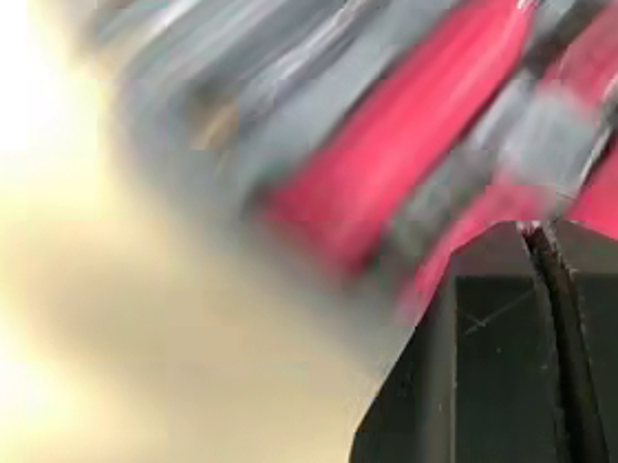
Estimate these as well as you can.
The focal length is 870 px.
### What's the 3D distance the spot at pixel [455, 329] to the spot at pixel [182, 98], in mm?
132 millimeters

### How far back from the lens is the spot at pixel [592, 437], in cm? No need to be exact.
6 centimeters

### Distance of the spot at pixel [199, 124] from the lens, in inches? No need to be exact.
7 inches

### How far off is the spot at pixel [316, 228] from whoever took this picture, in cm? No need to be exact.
18 centimeters

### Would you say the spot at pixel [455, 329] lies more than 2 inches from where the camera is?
yes

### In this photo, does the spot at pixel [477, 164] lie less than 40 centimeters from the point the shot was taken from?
yes

